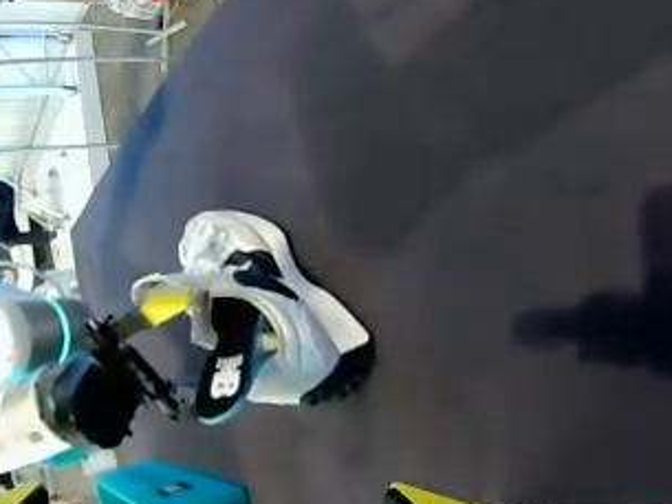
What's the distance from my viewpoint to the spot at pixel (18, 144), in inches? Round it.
146 in, roughly.

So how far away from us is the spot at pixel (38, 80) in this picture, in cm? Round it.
Roughly 299 cm.

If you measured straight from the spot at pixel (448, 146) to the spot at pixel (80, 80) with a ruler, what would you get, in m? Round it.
That's roughly 3.34 m.

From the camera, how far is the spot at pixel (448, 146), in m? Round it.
About 0.37 m.

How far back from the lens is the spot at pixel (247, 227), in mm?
About 512 mm.

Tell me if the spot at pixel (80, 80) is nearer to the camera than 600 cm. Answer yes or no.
yes

